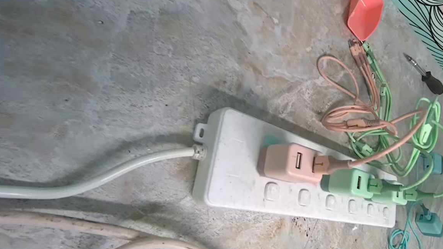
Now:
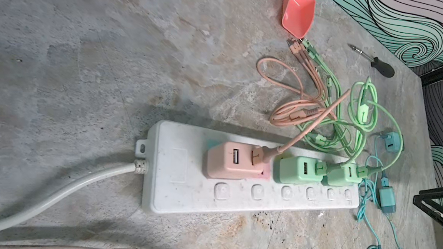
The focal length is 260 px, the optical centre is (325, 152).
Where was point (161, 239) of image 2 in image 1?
[205, 230]
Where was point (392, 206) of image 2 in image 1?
[422, 230]
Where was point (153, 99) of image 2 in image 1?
[218, 82]
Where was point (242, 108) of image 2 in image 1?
[297, 105]
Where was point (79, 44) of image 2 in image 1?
[157, 14]
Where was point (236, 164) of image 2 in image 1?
[298, 169]
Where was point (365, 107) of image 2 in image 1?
[428, 127]
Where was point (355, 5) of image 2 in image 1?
[415, 14]
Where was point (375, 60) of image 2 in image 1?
[427, 74]
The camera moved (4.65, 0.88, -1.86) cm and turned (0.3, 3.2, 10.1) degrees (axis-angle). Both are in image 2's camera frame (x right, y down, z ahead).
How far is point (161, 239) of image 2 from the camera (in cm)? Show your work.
In image 1: (205, 230)
Lens distortion: small, but non-square pixels can throw off triangulation
Depth ~ 24.0 cm
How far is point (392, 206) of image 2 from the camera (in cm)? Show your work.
In image 1: (422, 230)
Lens distortion: small, but non-square pixels can throw off triangulation
Depth ~ 51.9 cm
